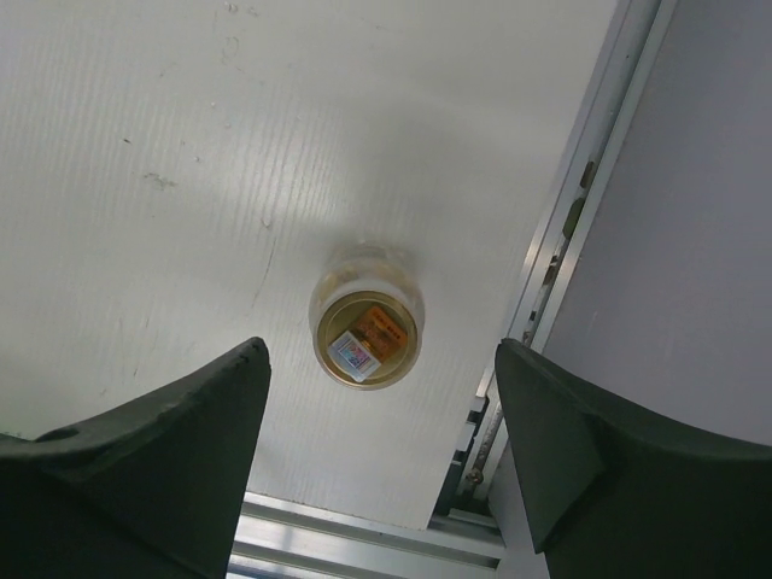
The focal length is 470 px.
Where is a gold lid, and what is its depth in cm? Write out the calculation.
Position in the image: (346, 310)
Opposite edges: (316, 340), (417, 340)
Span in pixels = 417 - 316 = 101 px
Real span: about 3.7 cm
Depth = focal length * real span / span in pixels = 470 * 3.7 / 101 = 17.2 cm
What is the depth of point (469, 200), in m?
0.25
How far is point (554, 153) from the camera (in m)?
0.25
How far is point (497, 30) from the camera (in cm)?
23.5
